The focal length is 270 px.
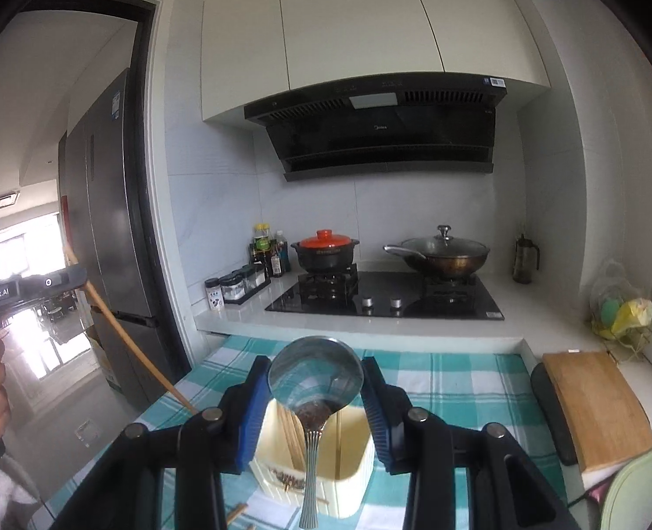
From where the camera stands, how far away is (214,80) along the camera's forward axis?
2.658 feet

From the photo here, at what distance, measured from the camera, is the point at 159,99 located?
0.645 metres

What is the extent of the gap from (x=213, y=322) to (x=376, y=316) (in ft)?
1.756

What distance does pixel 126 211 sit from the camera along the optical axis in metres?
0.774

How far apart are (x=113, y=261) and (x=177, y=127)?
2.049 feet

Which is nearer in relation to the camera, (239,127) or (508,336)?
(508,336)

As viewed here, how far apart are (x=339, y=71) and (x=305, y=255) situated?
646mm

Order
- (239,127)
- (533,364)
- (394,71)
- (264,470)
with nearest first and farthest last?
(264,470), (533,364), (394,71), (239,127)

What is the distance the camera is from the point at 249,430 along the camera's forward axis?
0.243 ft

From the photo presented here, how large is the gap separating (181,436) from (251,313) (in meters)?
0.827

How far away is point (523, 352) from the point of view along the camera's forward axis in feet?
1.699

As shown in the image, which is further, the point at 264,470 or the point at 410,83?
the point at 410,83

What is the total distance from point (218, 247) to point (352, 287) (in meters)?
0.545

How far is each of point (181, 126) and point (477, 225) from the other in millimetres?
1227

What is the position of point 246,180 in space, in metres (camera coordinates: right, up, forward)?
(-0.367, 0.401, 1.191)

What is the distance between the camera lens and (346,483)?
223mm

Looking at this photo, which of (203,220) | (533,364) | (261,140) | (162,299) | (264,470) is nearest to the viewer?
(264,470)

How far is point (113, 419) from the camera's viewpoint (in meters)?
1.194

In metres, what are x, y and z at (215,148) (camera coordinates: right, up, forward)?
(-0.441, 0.486, 0.960)

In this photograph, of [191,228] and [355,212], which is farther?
[355,212]

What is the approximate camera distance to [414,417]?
73 mm

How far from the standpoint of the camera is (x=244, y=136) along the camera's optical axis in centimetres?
114.8

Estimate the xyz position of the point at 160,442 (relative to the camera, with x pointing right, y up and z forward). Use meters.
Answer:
(-0.051, -0.053, 0.057)
